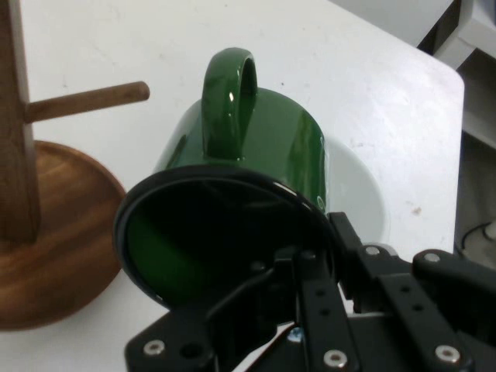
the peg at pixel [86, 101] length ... 2.5 in.
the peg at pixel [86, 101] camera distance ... 9.1 in.
